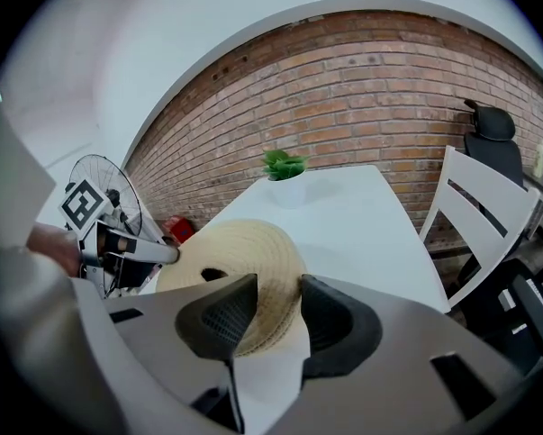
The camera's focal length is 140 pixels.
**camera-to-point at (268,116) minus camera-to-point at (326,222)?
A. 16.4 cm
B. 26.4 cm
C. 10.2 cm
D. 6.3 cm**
B

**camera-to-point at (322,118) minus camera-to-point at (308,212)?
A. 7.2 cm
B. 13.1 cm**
B

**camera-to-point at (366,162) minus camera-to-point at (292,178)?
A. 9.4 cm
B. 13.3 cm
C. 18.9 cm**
C

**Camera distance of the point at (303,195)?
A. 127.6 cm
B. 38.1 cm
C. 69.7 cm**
B

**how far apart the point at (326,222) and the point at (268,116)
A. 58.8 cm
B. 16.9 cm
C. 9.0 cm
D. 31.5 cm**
A

